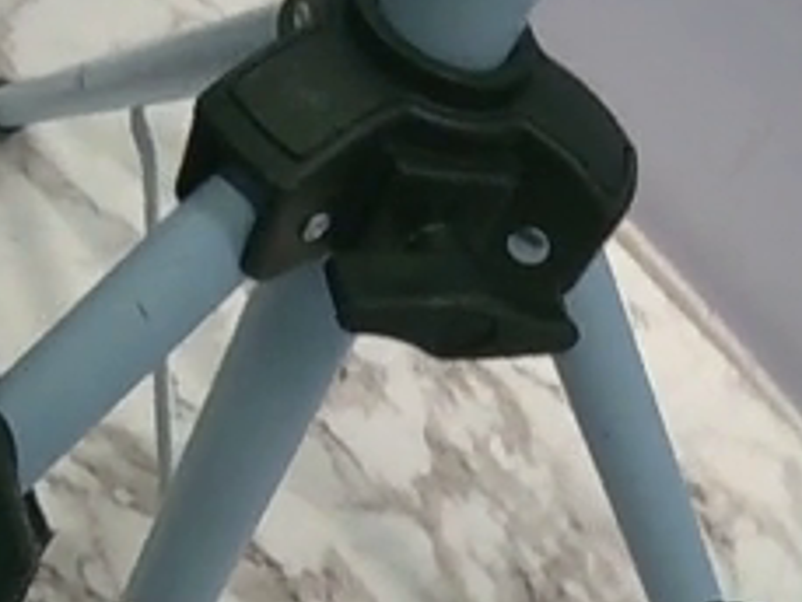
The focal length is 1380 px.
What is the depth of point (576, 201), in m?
0.184
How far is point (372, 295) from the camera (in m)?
0.180
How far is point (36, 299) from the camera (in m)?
0.438
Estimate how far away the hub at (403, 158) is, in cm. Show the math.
Physical size ≈ 5.2 cm
Endpoints: (254, 60), (578, 274)
Size in pixels = sqrt((578 - 254)^2 + (274 - 60)^2) = 388 px
Depth = focal length * physical size / size in pixels = 1380 * 5.2 / 388 = 18.5 cm
